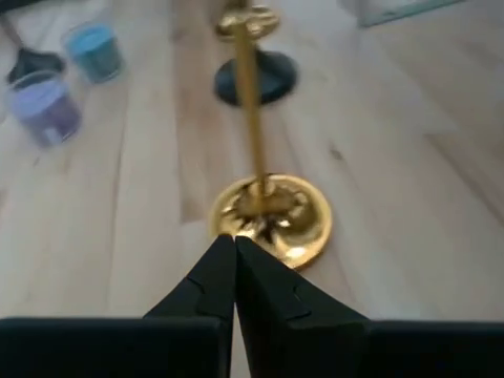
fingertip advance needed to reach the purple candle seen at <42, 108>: 17.9cm
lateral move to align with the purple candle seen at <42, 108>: 13.8cm to the left
